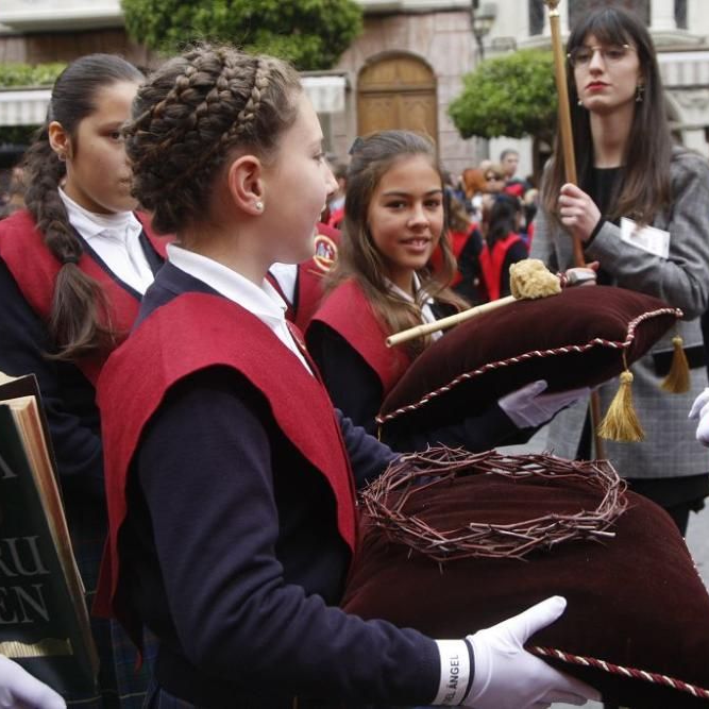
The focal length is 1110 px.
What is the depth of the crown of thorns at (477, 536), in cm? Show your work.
Edges: (360, 494), (624, 512)
True size ≈ 36.5 cm
Size in pixels = √((624 - 360)² + (512 - 494)²) = 265 px
Distance from the camera = focal length · true size / size in pixels = 1110 · 36.5 / 265 = 152.9 cm
